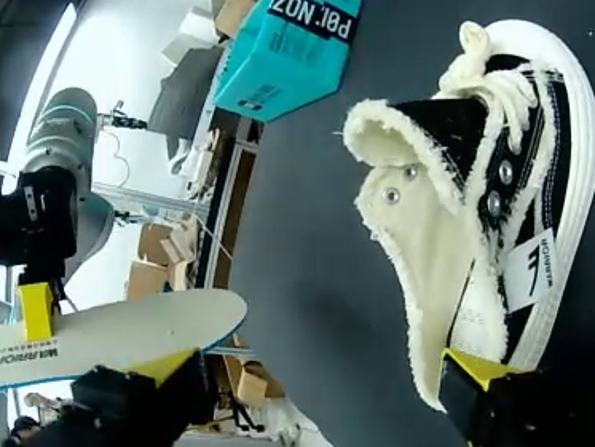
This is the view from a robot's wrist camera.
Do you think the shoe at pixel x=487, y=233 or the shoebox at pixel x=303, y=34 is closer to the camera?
shoe
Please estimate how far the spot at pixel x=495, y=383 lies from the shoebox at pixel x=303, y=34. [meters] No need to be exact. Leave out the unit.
0.50
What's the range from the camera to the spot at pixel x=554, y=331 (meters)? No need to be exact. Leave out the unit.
0.15
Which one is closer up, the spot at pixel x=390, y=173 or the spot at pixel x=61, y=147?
spot at pixel x=390, y=173
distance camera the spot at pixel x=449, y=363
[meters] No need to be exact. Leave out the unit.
0.09
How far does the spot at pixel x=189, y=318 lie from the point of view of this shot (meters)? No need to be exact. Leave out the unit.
0.24
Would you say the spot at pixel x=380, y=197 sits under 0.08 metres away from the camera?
no
